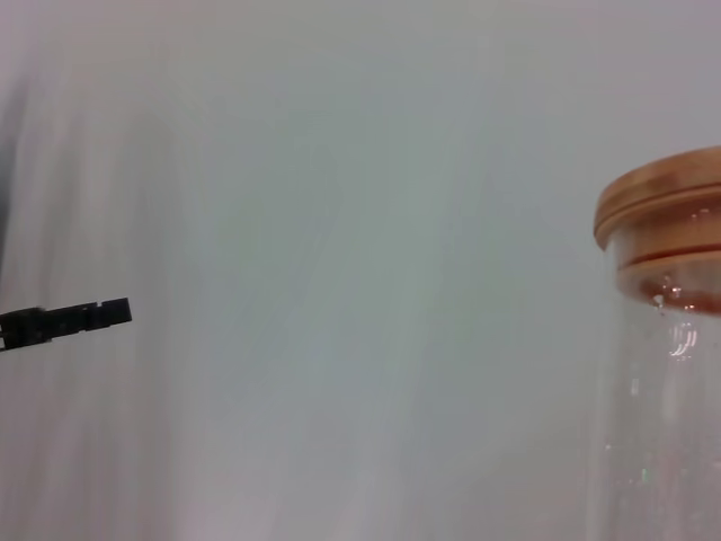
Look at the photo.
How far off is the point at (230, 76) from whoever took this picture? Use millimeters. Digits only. 495
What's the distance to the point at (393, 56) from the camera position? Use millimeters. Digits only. 458
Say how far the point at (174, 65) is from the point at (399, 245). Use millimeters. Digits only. 227
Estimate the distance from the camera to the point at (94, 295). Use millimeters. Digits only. 498
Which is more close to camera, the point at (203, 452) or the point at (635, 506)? point at (635, 506)
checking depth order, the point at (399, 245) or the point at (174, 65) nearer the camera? point at (399, 245)
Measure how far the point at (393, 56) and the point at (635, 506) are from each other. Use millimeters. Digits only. 319
